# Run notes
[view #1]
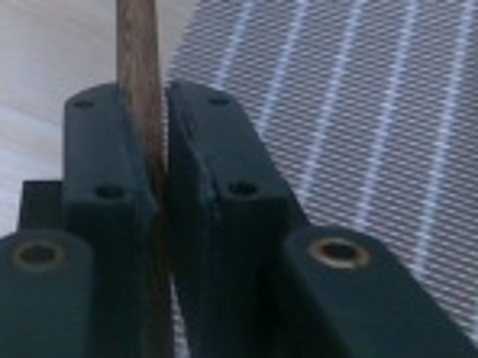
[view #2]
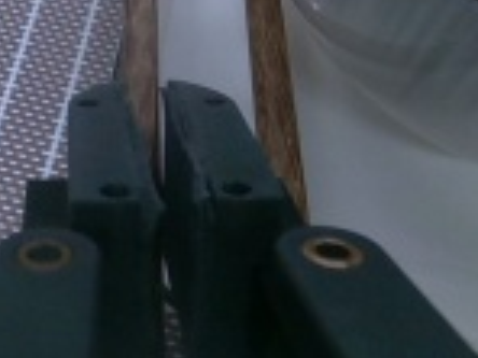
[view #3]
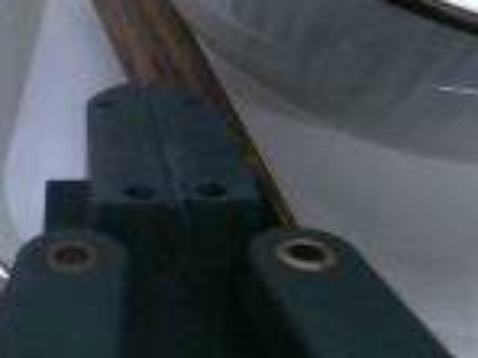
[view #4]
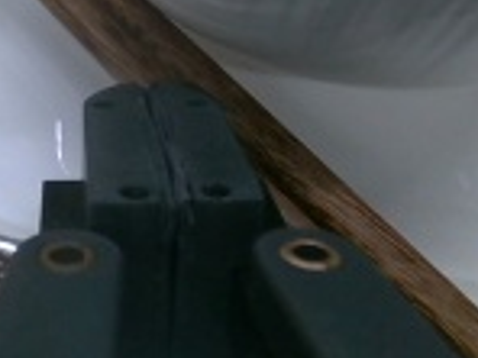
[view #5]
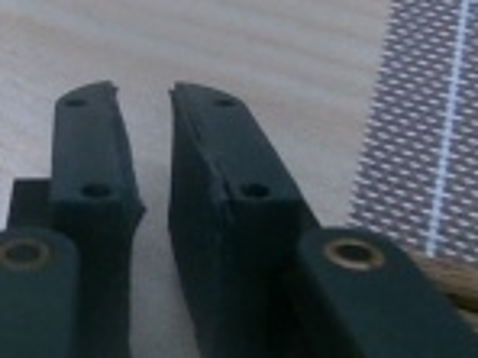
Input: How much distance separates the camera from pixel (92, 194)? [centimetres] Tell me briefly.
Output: Pixel (92, 194) sits 7.7 cm from the camera.
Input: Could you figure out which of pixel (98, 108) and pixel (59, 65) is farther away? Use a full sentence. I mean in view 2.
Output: Between pixel (98, 108) and pixel (59, 65), the greater distance from the camera belongs to pixel (59, 65).
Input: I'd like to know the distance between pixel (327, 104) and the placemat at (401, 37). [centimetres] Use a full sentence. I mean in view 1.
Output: The real-world distance between pixel (327, 104) and the placemat at (401, 37) is approximately 2.8 cm.
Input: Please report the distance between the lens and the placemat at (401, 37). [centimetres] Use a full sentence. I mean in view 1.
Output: The placemat at (401, 37) lies at roughly 17.9 cm from the camera.
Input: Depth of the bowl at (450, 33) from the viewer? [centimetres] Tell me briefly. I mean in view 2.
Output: The bowl at (450, 33) is at a depth of 9.3 cm.
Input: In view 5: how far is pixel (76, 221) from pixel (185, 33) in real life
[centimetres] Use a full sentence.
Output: A string stretched from pixel (185, 33) to pixel (76, 221) would measure 6.6 cm.
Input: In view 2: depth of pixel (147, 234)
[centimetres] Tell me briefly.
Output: Pixel (147, 234) lies at roughly 7.8 cm from the camera.
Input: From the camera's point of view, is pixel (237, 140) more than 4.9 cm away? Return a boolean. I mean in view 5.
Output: true
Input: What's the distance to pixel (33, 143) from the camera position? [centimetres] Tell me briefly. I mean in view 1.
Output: The scene depth at pixel (33, 143) is 15.8 cm.
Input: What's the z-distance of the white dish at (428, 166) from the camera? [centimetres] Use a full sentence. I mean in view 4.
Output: The z-distance from the camera to the white dish at (428, 166) is 14.1 cm.
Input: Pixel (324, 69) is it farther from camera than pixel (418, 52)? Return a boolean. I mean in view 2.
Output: true
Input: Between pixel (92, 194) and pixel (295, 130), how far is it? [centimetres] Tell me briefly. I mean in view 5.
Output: Pixel (295, 130) and pixel (92, 194) sit about 5.6 cm from each other.
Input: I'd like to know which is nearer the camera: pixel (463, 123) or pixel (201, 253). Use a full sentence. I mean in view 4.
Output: Weighing pixel (463, 123) against pixel (201, 253) for camera distance, the nearer is pixel (201, 253).
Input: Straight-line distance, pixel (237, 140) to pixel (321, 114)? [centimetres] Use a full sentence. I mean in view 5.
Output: In the real scene, pixel (237, 140) and pixel (321, 114) are separated by 4.3 cm, point to point.
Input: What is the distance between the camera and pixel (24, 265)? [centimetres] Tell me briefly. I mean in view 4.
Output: The distance between the lens and pixel (24, 265) is 6.6 cm.
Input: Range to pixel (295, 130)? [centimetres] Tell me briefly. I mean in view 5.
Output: From the lens, pixel (295, 130) is about 12.6 cm away.
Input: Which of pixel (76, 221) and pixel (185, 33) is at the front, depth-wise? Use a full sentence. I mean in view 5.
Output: Out of pixel (76, 221) and pixel (185, 33), closest to the camera is pixel (76, 221).
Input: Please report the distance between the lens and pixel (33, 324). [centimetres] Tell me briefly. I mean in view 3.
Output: The scene depth at pixel (33, 324) is 6.0 cm.
